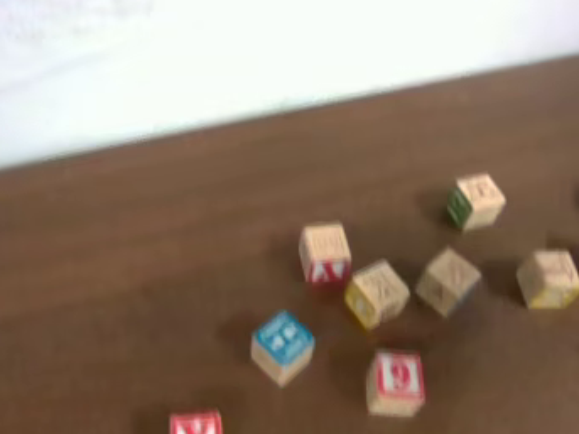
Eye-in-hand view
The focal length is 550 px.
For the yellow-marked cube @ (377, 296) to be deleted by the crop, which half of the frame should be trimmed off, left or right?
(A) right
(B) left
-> A
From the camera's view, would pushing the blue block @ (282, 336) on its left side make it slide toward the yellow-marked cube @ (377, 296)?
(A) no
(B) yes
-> B
